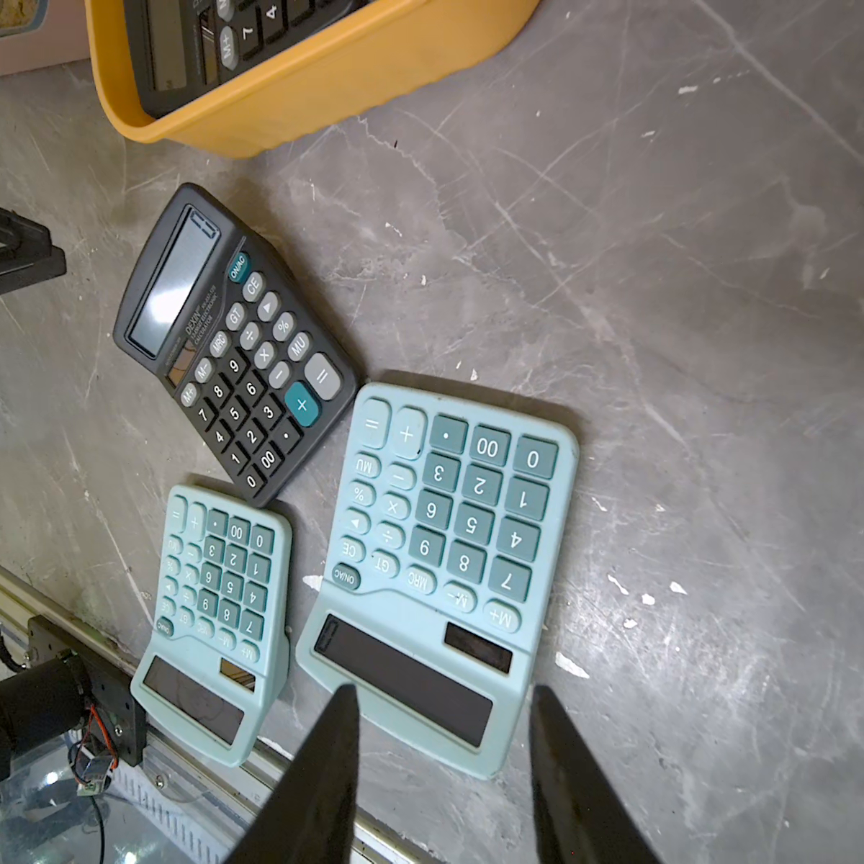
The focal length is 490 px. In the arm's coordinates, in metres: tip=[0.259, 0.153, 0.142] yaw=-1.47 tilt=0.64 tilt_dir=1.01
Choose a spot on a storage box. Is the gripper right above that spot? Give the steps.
Storage box: at (327, 81)
Where the gripper would land: (598, 531)
Error right in the picture ≈ -0.108 m
Error up in the picture ≈ 0.182 m
Picture right, in the arm's axes = (cos(yaw), sin(yaw)) = (cos(-1.47), sin(-1.47)) = (0.101, -0.995)
Picture up, in the arm's axes = (-sin(yaw), cos(yaw)) = (0.995, 0.101)
Move = error right × picture right + error up × picture up = -0.108 × (0.101, -0.995) + 0.182 × (0.995, 0.101) = (0.170, 0.126) m
Goal = tip + move = (0.259, 0.153) + (0.170, 0.126) = (0.429, 0.279) m
Distance to move = √(0.170² + 0.126²) = 0.212 m
Lined up (within 0.02 m)? 0.212 ≥ 0.02, so no
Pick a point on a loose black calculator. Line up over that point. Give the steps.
Loose black calculator: at (237, 351)
Where the gripper would land: (598, 531)
Error right in the picture ≈ -0.206 m
Error up in the picture ≈ 0.079 m
Picture right, in the arm's axes = (cos(yaw), sin(yaw)) = (cos(-1.47), sin(-1.47)) = (0.101, -0.995)
Picture up, in the arm's axes = (-sin(yaw), cos(yaw)) = (0.995, 0.101)
Move = error right × picture right + error up × picture up = -0.206 × (0.101, -0.995) + 0.079 × (0.995, 0.101) = (0.058, 0.213) m
Goal = tip + move = (0.259, 0.153) + (0.058, 0.213) = (0.317, 0.366) m
Distance to move = √(0.058² + 0.213²) = 0.221 m
Lined up before moving (within 0.02 m)? 0.221 ≥ 0.02, so no
